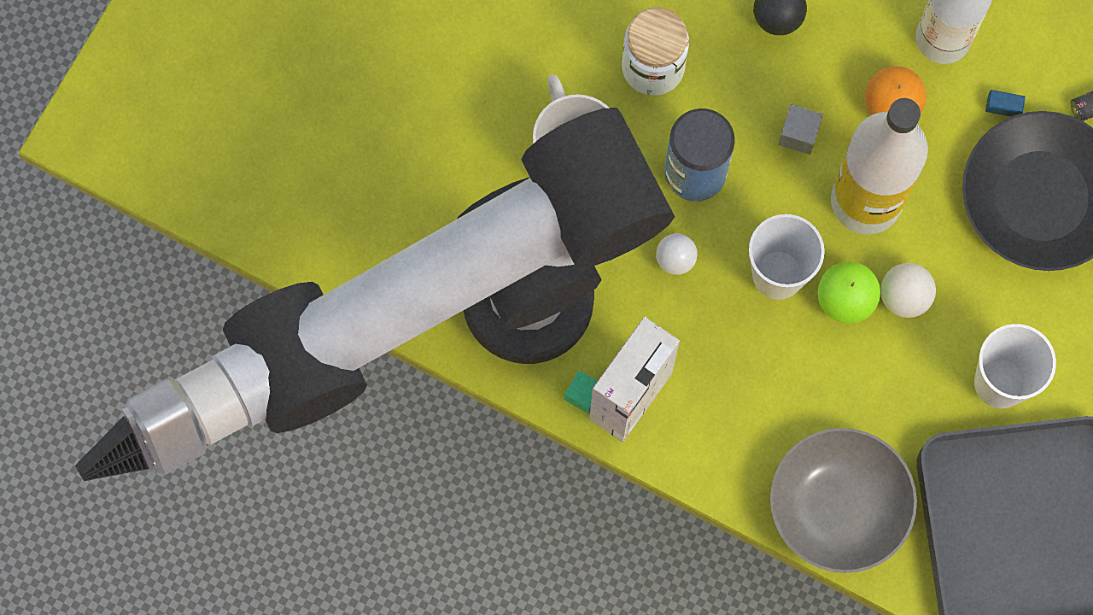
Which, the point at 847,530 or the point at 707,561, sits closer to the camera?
the point at 847,530

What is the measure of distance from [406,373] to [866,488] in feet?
3.590

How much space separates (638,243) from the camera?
2573 mm

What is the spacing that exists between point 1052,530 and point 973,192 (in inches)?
14.26

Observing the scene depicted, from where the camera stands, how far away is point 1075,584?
277.6 cm

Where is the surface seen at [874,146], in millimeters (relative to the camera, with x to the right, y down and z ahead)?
(319, -157, 2653)

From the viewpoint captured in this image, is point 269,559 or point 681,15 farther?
point 269,559

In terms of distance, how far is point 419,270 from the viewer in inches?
101.75

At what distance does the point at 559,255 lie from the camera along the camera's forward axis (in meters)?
2.563

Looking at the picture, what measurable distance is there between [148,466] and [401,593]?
106.8cm

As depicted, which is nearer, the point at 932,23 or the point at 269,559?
the point at 932,23

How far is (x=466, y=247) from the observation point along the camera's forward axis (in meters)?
2.563

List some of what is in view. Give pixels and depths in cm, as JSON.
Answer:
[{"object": "block", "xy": [581, 391], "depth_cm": 279.3}, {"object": "jar", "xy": [655, 51], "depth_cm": 280.2}]

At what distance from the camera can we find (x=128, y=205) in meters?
2.867

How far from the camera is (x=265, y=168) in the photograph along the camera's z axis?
2.878 metres

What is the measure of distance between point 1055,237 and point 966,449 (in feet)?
0.815

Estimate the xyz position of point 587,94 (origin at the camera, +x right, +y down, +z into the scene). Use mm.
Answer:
(43, -227, 2899)

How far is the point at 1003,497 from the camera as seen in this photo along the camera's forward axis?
2.796 meters
